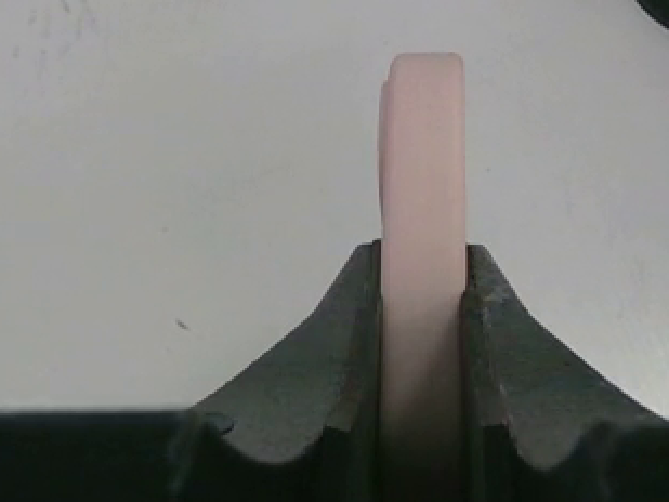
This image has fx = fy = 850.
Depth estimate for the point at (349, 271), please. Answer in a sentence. The point at (349, 271) lies at roughly 130 mm from the camera.
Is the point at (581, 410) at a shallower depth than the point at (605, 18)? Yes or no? yes
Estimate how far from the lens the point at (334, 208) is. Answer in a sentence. The depth of the point at (334, 208) is 436 mm.
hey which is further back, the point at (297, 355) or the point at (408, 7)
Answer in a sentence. Of the point at (297, 355) and the point at (408, 7), the more remote from the camera is the point at (408, 7).
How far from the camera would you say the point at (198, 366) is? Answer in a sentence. Along the camera's viewing axis, the point at (198, 366) is 428 mm out.
